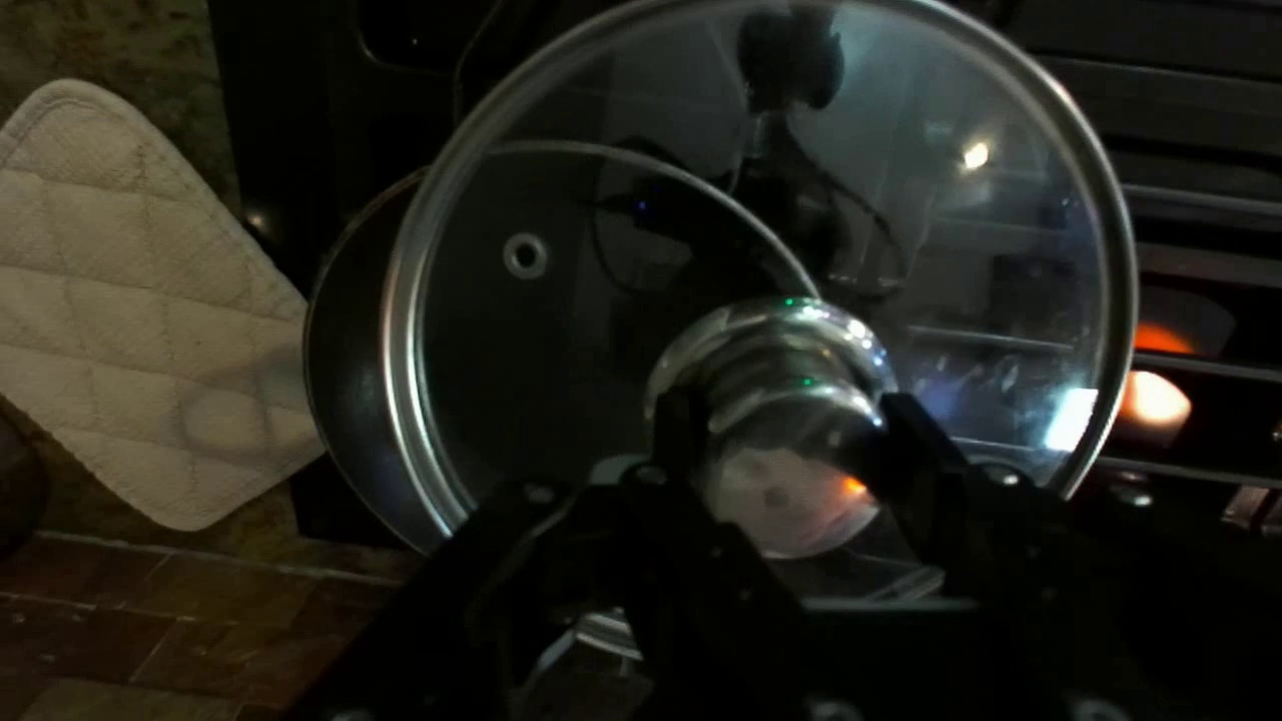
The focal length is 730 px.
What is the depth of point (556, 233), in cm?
17.2
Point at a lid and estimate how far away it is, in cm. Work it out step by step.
Location: (736, 151)
Edges: (388, 276), (1129, 230)
Size in the image = sqrt((1129 - 388)**2 + (276 - 230)**2) = 742 px
True size ~ 17.6 cm
Depth = focal length * true size / size in the image = 730 * 17.6 / 742 = 17.3 cm
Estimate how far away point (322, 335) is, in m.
0.262
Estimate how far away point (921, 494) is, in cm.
14.1
